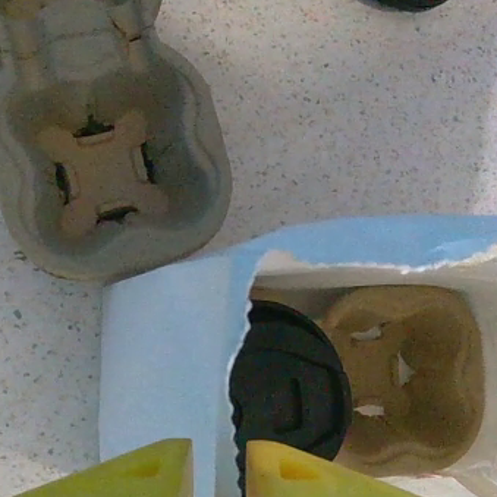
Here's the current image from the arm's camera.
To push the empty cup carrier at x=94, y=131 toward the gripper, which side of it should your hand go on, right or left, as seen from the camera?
left
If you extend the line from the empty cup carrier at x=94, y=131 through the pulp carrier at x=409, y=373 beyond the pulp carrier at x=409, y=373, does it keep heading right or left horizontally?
right
